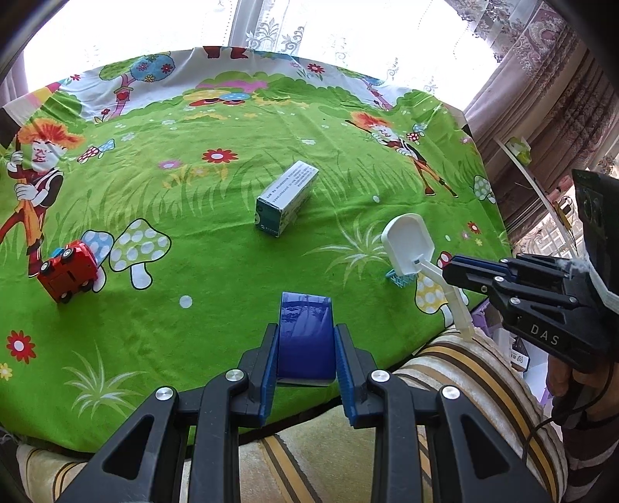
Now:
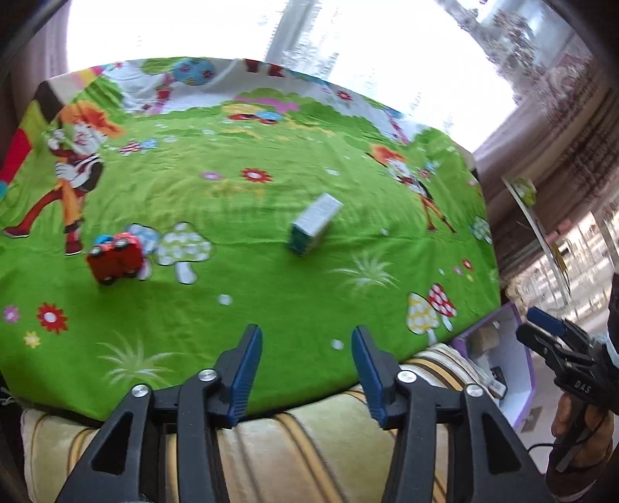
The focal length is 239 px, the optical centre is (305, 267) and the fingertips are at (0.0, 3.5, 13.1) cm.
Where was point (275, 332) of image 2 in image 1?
[253, 334]
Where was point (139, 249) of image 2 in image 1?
[90, 257]
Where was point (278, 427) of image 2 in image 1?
[259, 450]
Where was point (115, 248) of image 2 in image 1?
[62, 260]
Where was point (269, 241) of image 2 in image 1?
[236, 224]
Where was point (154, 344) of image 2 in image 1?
[115, 364]
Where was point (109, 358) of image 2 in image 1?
[75, 384]
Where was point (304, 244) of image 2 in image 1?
[276, 222]
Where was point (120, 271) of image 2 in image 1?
[74, 286]
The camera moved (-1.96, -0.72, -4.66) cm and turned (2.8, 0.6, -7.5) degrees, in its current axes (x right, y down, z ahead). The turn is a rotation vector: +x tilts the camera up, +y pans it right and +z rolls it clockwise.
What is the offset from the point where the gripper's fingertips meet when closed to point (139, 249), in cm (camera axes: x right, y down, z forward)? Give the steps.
Match in image 1: (90, 257)
Lens distortion: too large to triangulate
Estimated depth: about 16.8 cm
Right of the camera: about -14.1 cm
Down from the camera: about -1.6 cm
From the fingertips = (right, down, depth) - fingertips = (-14.1, -1.6, 16.8) - (0.0, 3.5, 13.1) = (-14.1, -5.1, 3.7) cm
Between the fingers? no
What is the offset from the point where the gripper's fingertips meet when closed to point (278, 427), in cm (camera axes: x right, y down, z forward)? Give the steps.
Match in image 1: (259, 450)
Lens distortion: too large to triangulate
Estimated depth: about 14.6 cm
Right of the camera: about -2.0 cm
Down from the camera: about 11.7 cm
From the fingertips = (right, down, depth) - fingertips = (-2.0, 11.7, 14.6) - (0.0, 3.5, 13.1) = (-2.0, 8.2, 1.5) cm
Between the fingers? no
